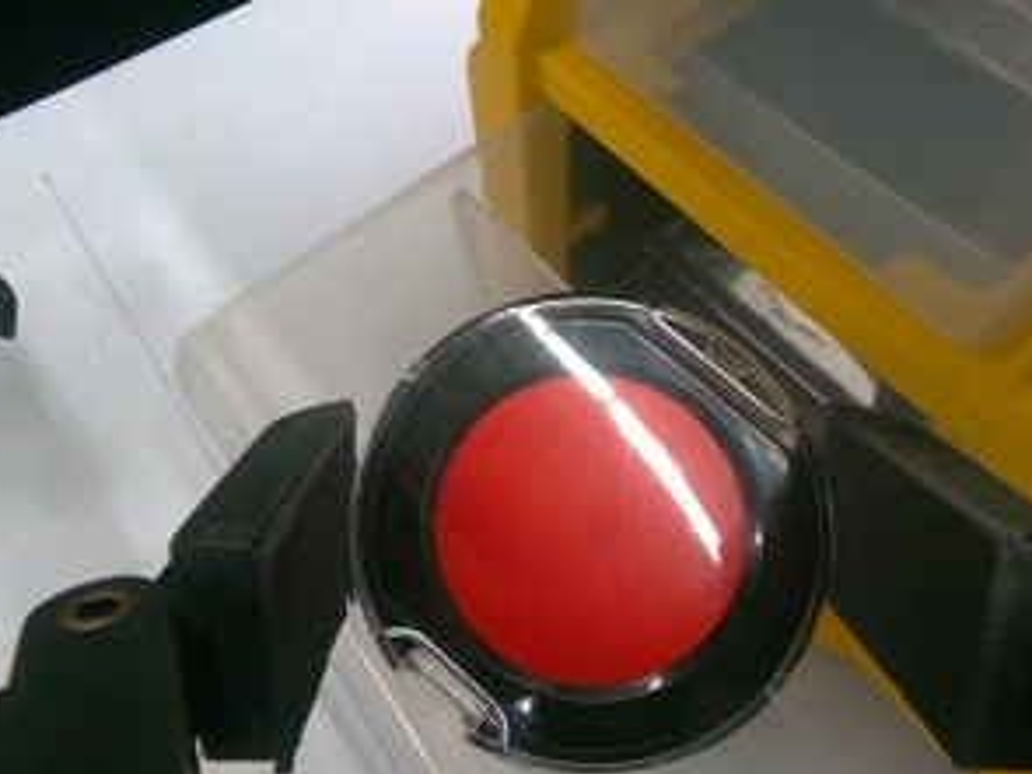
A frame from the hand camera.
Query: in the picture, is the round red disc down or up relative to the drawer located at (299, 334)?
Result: down
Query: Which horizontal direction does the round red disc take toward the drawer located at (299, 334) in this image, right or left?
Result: left
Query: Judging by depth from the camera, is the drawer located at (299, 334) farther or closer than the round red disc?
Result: farther
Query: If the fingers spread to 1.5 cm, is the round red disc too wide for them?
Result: Yes.
